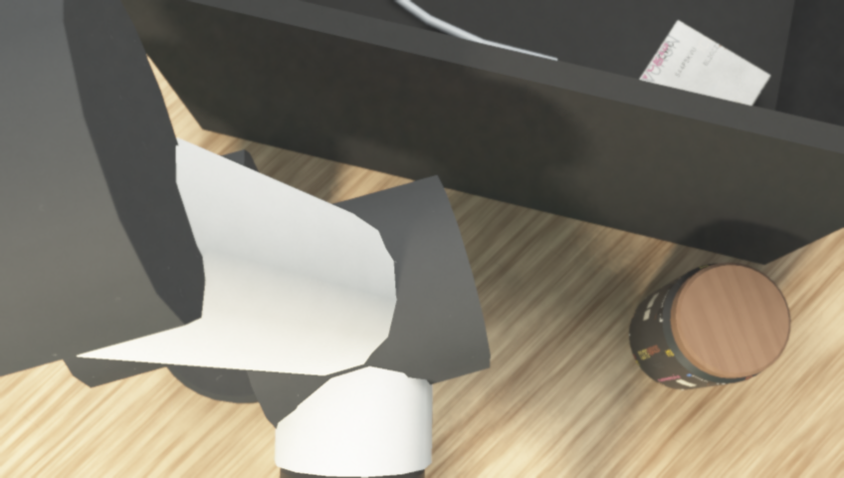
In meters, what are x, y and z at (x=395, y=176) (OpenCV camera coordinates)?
(-0.018, -0.043, 0.630)

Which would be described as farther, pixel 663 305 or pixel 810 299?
pixel 810 299

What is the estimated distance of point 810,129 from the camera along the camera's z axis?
16.00 inches

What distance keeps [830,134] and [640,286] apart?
0.225 meters

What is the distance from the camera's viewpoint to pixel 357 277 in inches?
12.86

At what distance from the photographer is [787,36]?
64.8 centimetres

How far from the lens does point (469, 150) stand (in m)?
0.534

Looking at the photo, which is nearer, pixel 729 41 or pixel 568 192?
pixel 568 192

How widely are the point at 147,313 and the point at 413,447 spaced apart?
8.04 inches

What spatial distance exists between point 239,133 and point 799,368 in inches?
16.13

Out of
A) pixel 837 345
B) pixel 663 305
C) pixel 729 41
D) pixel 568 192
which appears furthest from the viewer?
pixel 729 41

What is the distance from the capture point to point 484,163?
21.69 inches

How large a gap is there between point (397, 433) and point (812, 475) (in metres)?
0.352

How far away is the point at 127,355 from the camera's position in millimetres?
252

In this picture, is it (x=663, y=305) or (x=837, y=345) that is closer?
(x=663, y=305)

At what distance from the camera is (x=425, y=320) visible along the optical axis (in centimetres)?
35.9

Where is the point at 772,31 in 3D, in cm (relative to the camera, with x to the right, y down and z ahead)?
(25.1, -14.9, 64.9)

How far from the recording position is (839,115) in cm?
51.4

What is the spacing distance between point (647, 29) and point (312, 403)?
41.2 centimetres

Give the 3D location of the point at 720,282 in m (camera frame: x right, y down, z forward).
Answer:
(0.165, 0.024, 0.501)

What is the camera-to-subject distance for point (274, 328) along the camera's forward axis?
0.288m

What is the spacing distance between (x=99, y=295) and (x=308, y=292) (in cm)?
11.9

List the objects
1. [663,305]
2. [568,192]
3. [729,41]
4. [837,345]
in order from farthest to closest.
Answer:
[729,41] → [837,345] → [568,192] → [663,305]
